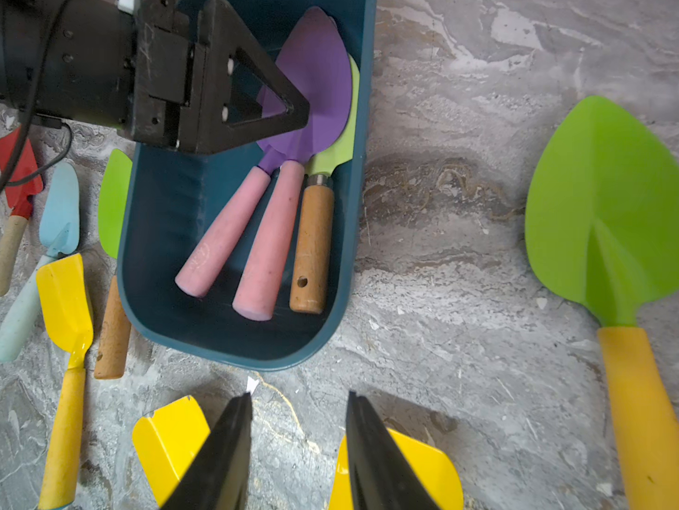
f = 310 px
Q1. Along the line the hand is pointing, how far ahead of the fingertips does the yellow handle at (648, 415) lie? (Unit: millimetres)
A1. Close to 31 millimetres.

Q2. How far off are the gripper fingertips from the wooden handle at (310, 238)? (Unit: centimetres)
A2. Approximately 12.0 centimetres.

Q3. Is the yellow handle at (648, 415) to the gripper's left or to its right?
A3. That's right.

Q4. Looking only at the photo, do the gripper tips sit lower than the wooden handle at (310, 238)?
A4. Yes.

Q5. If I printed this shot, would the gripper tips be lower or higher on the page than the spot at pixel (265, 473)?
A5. The gripper tips are higher in the shot.

